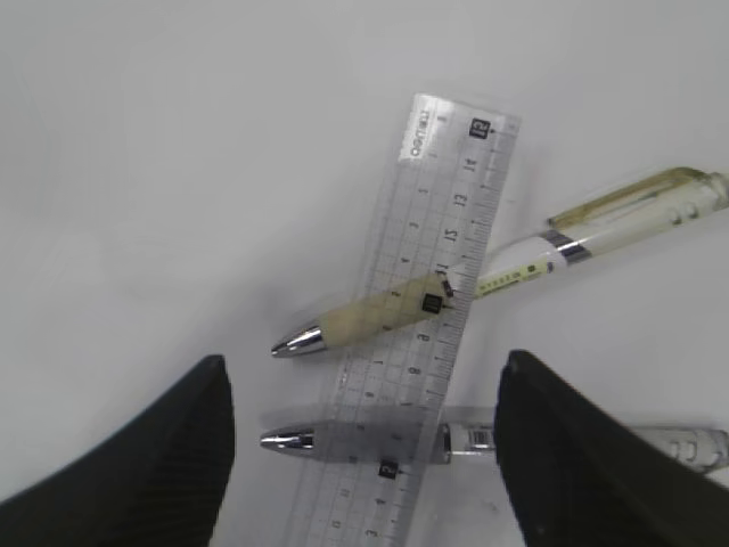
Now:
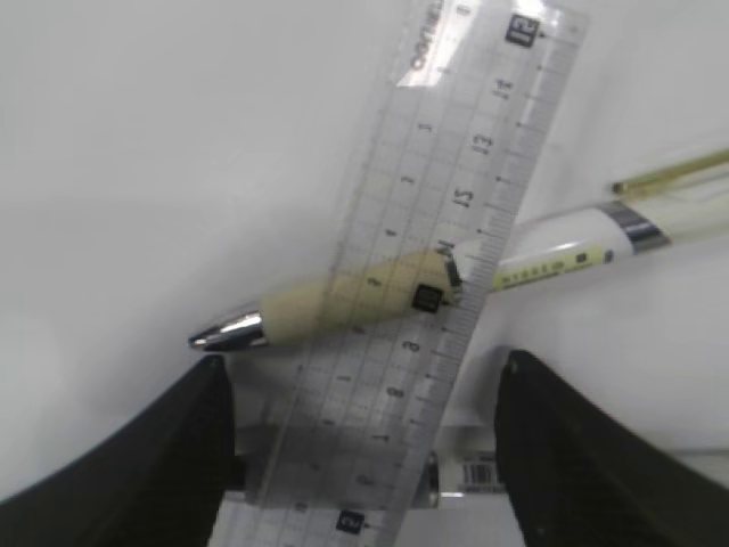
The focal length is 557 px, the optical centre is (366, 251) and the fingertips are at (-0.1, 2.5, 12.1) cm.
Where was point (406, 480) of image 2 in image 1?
[426, 435]
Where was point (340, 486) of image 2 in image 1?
[379, 441]
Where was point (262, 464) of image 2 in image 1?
[324, 429]
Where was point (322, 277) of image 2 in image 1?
[361, 292]
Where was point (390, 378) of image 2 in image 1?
[410, 361]
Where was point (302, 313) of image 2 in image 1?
[348, 319]
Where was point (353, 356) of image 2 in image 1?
[384, 347]
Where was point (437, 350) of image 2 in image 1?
[442, 339]
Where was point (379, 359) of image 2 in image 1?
[402, 348]
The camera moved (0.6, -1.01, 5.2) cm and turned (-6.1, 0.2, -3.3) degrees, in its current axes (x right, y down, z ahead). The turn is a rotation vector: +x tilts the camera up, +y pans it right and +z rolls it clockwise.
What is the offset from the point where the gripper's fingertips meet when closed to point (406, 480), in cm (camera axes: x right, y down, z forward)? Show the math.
Same point in image 1: (426, 435)
Lens distortion: small
Corrected for the turn = (426, 435) rotated by (6.1, -0.2, 3.3) degrees = (414, 374)
Parallax in y = 374 − 480 = -106 px
Pixels from centre = 374 − 251 = 123 px
Depth = (focal length × move down − pixels from centre × move ahead) ÷ parallax = (557 × (-1.01) − 123 × 5.2) ÷ (-106) = (-562.57 − 639.6) ÷ (-106) = -1202.17 ÷ (-106) = 11.3 cm
Right of the camera = (x − centre x) × depth ÷ focal length = (406 − 366) × 11.3 ÷ 557 = 0.8 cm
Down from the camera = (y − centre y) × depth ÷ focal length = (480 − 251) × 11.3 ÷ 557 = 4.6 cm
From the fingertips = (right, down, depth) − fingertips = (0.8, 4.6, 11.3) − (-0.1, 2.5, 12.1) = (0.9, 2.1, -0.8) cm
Would the fingertips close on that exact spot? maybe
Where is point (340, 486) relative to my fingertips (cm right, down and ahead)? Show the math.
Same point in image 1: (379, 441)
Lens distortion: small
Corrected for the turn = (379, 441) rotated by (6.1, -0.2, 3.3) degrees = (368, 377)
Parallax in y = 377 − 486 = -109 px
Pixels from centre = 377 − 251 = 126 px
Depth = (focal length × move down − pixels from centre × move ahead) ÷ parallax = (557 × (-1.01) − 126 × 5.2) ÷ (-109) = (-562.57 − 655.2) ÷ (-109) = -1217.77 ÷ (-109) = 11.2 cm
Right of the camera = (x − centre x) × depth ÷ focal length = (340 − 366) × 11.2 ÷ 557 = -0.5 cm
Down from the camera = (y − centre y) × depth ÷ focal length = (486 − 251) × 11.2 ÷ 557 = 4.7 cm
From the fingertips = (right, down, depth) − fingertips = (-0.5, 4.7, 11.2) − (-0.1, 2.5, 12.1) = (-0.4, 2.2, -0.9) cm
Would the fingertips close on that exact spot? maybe
